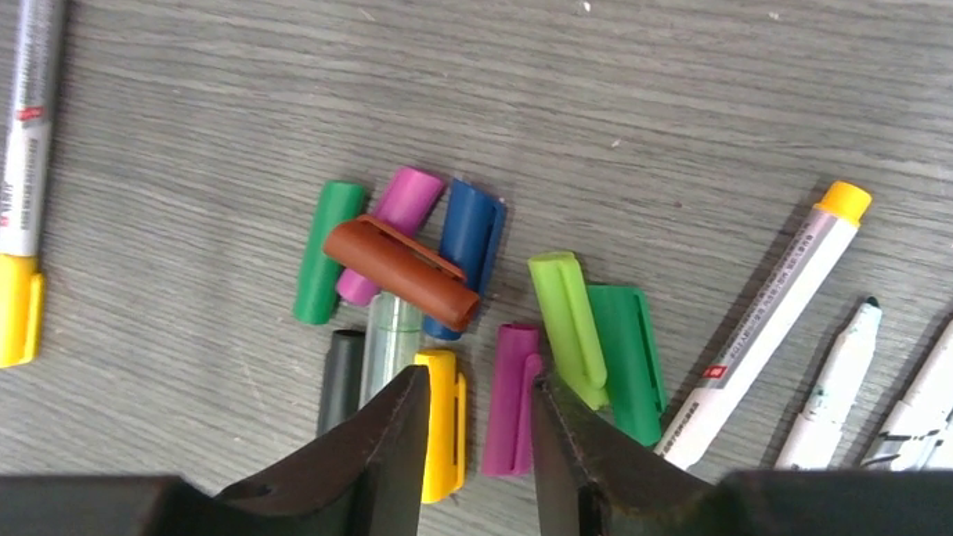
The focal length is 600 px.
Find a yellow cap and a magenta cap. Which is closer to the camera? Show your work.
Yellow cap: at (17, 281), depth ≈ 20.2 cm
Magenta cap: at (517, 346), depth ≈ 15.4 cm
Depths: 15.4 < 20.2
Closer to the camera: magenta cap
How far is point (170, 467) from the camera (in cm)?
20.2
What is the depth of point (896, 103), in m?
0.133
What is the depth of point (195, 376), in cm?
19.5
